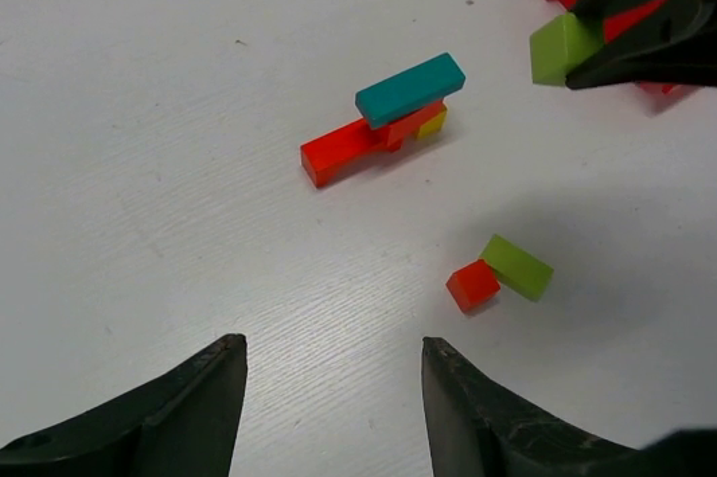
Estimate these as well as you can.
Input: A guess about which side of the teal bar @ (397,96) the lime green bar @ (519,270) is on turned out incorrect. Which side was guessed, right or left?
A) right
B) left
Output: B
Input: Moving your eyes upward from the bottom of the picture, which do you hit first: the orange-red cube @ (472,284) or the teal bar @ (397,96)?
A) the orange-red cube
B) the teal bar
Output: A
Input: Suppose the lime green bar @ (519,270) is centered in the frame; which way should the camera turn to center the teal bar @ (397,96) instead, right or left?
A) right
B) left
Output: B
